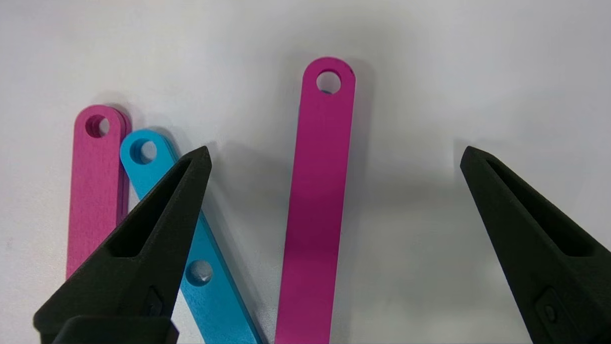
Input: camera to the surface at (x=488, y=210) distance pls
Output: 104 millimeters
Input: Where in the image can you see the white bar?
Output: Not in view
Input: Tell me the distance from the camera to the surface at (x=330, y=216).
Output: 119 millimeters
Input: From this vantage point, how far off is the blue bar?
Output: 122 millimeters
